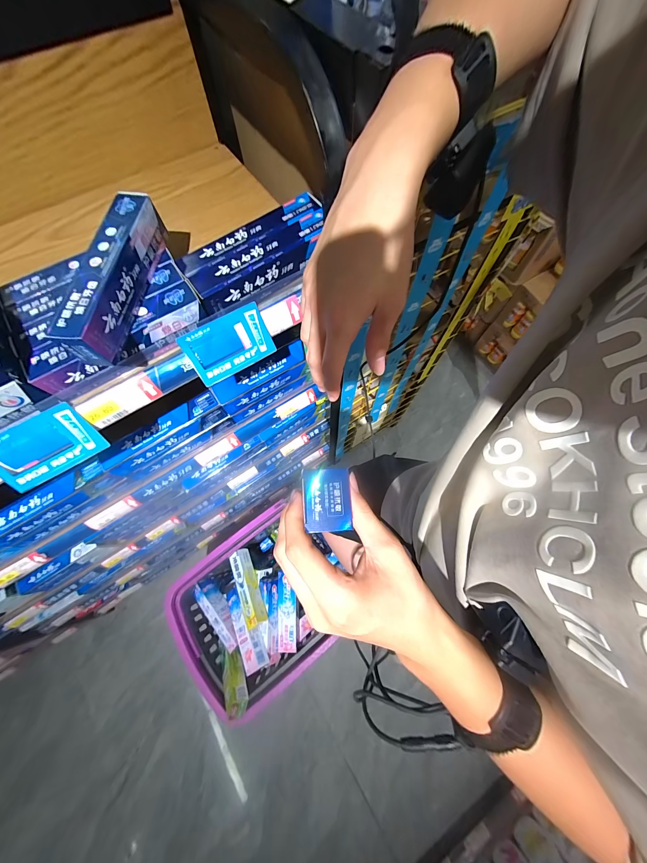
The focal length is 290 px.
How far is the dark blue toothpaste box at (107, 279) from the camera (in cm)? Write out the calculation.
Edges: (150, 197), (74, 354)
Real size ~ 18.3 cm
Size in the image = sqrt((150 - 74)**2 + (354 - 197)**2) = 174 px
Depth = focal length * real size / size in the image = 290 * 18.3 / 174 = 30.5 cm
